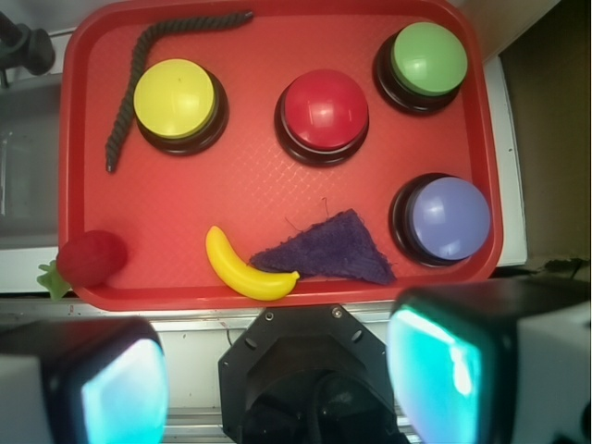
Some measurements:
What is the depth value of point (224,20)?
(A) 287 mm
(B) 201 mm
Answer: A
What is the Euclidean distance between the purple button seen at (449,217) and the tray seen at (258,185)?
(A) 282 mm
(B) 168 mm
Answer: B
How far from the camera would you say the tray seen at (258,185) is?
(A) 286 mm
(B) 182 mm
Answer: A
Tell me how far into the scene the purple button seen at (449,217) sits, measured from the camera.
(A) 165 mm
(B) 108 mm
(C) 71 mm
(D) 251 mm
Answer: D
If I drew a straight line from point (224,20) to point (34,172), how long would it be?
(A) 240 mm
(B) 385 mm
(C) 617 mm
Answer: A
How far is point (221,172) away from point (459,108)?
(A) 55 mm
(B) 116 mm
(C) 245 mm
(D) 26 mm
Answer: C
